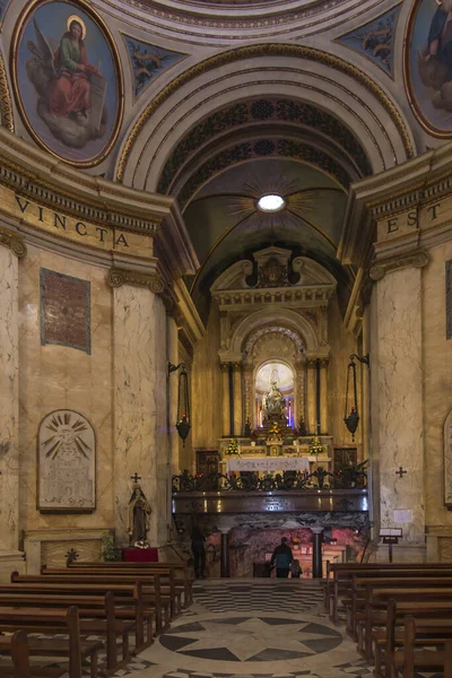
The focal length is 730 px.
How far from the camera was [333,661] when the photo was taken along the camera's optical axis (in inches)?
300

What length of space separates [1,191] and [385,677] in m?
9.94

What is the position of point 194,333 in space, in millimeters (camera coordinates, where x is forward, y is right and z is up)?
(24891, -1058, 173)

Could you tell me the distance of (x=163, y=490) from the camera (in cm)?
1577

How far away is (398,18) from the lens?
48.8ft

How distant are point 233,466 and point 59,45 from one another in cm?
1040

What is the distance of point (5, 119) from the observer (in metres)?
13.2

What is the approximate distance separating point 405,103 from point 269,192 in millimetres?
8188

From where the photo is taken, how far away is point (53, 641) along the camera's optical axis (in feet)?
20.2

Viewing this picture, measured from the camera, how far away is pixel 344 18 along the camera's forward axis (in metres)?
15.5

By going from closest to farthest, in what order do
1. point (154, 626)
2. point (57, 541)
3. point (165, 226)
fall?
point (154, 626)
point (57, 541)
point (165, 226)

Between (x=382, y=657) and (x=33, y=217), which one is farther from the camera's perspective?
(x=33, y=217)

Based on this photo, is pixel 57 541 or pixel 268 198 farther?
pixel 268 198

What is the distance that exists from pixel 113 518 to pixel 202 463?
385 inches

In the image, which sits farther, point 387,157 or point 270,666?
point 387,157

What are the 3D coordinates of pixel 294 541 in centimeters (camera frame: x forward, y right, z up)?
(2205, 206, -611)

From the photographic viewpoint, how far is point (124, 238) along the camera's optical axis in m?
15.5

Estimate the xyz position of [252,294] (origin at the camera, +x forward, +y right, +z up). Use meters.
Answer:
(26.22, 0.95, 1.60)

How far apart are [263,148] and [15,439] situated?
36.0 ft

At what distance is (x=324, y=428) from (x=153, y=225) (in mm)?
11960

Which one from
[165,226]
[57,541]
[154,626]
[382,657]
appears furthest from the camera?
[165,226]

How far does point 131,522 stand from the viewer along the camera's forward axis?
46.8ft

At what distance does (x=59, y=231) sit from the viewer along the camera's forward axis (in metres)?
14.2
